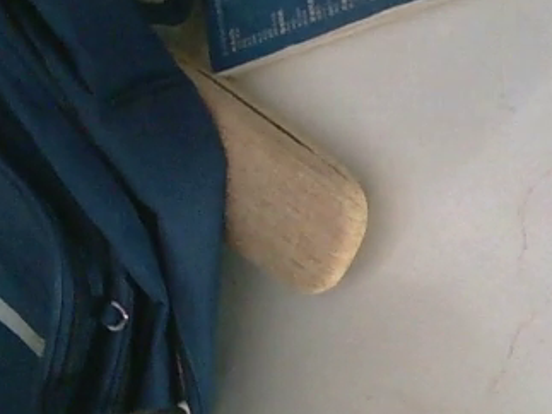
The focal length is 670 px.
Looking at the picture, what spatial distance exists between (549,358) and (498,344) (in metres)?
0.023

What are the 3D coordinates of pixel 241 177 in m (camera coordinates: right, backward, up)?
(-0.014, -0.308, 0.013)

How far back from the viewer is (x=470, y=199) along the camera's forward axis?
28.0 cm

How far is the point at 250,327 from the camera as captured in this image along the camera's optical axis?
36.2cm

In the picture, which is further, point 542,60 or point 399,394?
point 399,394

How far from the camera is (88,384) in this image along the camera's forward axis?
32.2cm

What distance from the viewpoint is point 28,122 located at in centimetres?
29.9

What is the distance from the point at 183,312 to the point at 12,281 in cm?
8.0

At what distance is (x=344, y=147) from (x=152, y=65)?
0.092 meters

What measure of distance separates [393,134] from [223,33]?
10.1 cm

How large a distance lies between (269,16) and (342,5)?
40 mm

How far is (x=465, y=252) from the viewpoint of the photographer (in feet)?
0.931

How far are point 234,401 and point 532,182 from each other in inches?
8.06

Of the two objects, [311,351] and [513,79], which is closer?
[513,79]

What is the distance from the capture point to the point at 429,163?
291 mm

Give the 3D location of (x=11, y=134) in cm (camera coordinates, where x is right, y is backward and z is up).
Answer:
(-11.6, -32.0, 3.2)

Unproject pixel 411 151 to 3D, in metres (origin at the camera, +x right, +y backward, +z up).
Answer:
(0.060, -0.296, 0.025)

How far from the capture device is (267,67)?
34.1 centimetres

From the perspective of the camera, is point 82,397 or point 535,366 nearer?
point 535,366

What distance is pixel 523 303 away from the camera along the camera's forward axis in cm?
26.9

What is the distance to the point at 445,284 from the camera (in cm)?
29.1
